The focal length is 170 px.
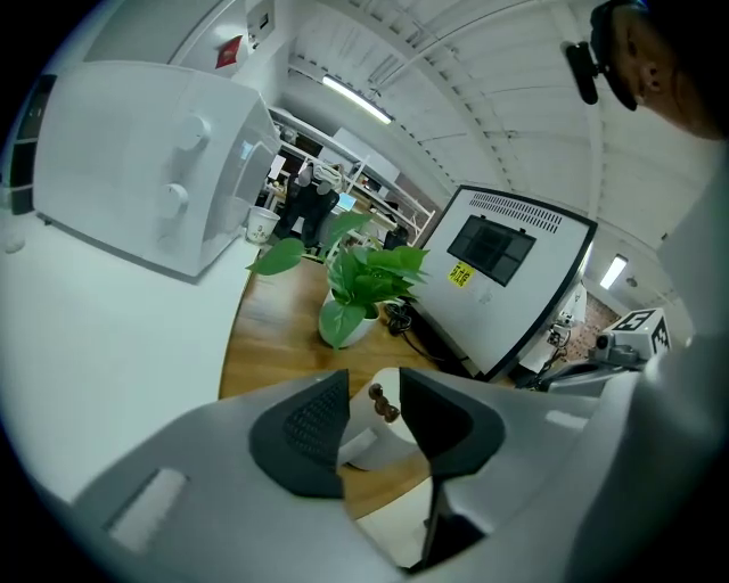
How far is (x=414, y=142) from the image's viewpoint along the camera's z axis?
2701mm

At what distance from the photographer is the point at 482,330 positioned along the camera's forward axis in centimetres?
34.2

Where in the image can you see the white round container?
(365, 444)

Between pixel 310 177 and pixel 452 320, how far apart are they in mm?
1502

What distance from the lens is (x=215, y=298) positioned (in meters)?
0.189

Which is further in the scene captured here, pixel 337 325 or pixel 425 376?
pixel 337 325

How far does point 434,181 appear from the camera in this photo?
11.474 ft

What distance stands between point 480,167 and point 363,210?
2250 mm

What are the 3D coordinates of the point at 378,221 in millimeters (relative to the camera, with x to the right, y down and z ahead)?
(207, -1340, 3212)

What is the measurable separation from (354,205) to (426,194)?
2.020m

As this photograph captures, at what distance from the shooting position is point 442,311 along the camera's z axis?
442 mm

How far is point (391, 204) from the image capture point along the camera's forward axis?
3206mm

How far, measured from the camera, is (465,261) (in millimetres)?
422

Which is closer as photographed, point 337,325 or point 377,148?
point 337,325

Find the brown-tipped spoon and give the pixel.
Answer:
(384, 401)

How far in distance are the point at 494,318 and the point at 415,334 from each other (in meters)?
0.237

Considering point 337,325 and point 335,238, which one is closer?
point 335,238

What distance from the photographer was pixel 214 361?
13.1 centimetres

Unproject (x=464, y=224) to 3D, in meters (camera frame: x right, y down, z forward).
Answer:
(0.280, -0.191, 0.448)
